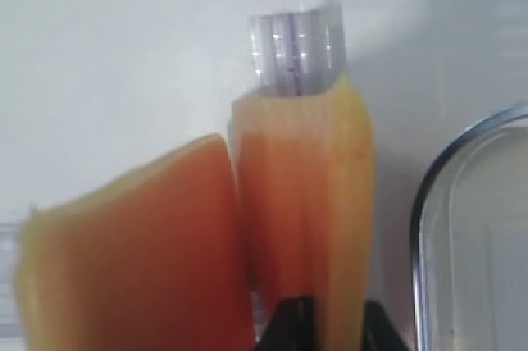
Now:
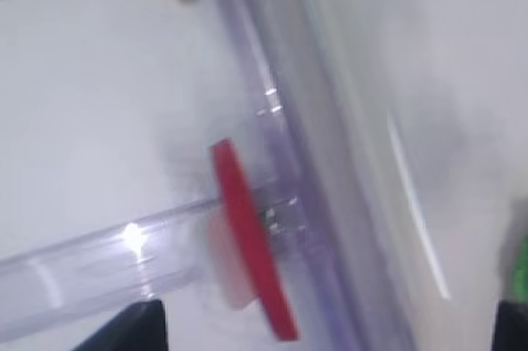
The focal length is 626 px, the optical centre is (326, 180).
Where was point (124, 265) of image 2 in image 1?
out of view
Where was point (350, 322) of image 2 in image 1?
out of view
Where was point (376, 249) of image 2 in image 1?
out of view
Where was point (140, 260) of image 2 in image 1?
out of view
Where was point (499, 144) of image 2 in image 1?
out of view
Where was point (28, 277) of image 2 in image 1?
out of view
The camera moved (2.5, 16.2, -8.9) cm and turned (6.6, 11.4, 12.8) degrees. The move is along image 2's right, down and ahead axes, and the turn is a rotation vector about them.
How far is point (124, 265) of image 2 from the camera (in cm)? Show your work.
In image 1: out of view, so can't triangulate
Depth by eye ~ 28.0 cm
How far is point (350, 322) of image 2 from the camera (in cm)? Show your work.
In image 1: out of view, so can't triangulate
Depth by eye ~ 30.0 cm
